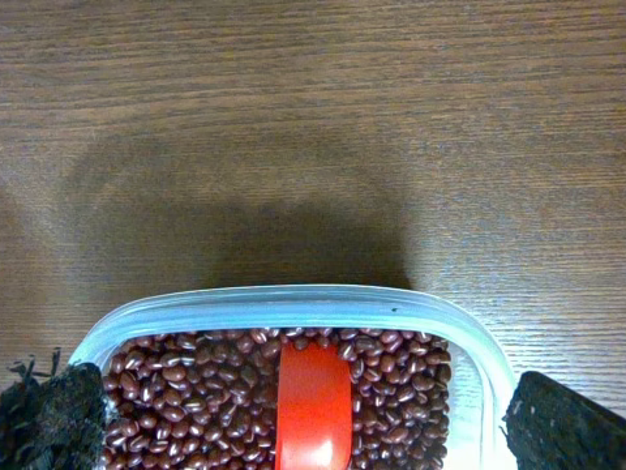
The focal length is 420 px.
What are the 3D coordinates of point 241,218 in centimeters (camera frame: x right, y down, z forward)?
(-3.5, -0.8, 20.9)

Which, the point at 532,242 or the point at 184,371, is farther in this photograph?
the point at 532,242

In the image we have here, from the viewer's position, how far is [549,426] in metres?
0.081

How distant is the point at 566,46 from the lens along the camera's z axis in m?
0.186

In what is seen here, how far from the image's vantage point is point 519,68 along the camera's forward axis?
7.44 inches

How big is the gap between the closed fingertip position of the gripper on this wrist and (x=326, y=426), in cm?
7.3

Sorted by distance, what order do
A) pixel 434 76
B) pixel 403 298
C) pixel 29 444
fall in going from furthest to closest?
pixel 434 76, pixel 403 298, pixel 29 444

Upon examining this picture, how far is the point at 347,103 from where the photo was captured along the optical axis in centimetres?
19.6

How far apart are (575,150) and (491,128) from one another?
1.60 inches

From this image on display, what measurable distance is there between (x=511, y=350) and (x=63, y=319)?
0.772ft

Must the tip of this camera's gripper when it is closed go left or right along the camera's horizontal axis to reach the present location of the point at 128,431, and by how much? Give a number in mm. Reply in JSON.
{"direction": "left", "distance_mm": 69}

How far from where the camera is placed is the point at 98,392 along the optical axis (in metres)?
0.093

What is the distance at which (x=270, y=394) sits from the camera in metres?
0.172

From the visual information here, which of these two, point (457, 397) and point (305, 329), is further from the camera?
point (457, 397)

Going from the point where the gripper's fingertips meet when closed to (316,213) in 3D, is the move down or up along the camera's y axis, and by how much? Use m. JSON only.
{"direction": "up", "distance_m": 0.045}

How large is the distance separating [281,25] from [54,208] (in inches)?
5.69

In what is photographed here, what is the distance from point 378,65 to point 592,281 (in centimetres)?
14.6

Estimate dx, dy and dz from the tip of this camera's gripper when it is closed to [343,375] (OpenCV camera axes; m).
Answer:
(0.012, 0.021, 0.073)

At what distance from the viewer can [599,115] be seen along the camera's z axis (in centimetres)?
19.1

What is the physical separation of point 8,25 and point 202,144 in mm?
107

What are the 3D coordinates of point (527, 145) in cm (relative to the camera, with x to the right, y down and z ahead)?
(9.9, -4.1, 19.5)

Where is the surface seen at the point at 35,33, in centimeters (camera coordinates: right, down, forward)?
(-13.1, -9.5, 19.8)

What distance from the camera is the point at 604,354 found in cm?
21.2

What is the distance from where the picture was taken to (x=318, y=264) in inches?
8.32

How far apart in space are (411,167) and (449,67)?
48 mm

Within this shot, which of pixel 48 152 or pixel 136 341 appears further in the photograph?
pixel 48 152

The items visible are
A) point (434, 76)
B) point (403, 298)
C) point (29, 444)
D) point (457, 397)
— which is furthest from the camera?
point (457, 397)
